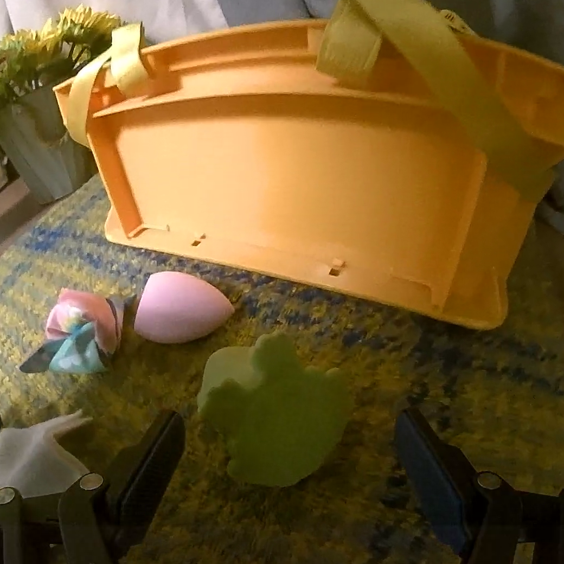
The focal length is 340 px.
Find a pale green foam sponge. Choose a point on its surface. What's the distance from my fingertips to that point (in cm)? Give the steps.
Where the fingertips would meet: pixel (289, 413), depth ≈ 12.9 cm
Pale green foam sponge: pixel (276, 415), depth ≈ 11.3 cm
Forward = object depth − fingertip depth = 11.3 − 12.9 = -1.6 cm
Right of the fingertips ≈ -0.5 cm
Down from the fingertips ≈ -0.4 cm
Distance = √(forward² + right² + down²) = √((-1.6)² + (-0.5)² + (-0.4)²) = 1.7 cm
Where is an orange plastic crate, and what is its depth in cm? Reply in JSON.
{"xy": [311, 182], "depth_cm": 14.9}
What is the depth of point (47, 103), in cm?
25.9
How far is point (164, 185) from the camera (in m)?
0.190
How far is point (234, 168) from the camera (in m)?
0.160
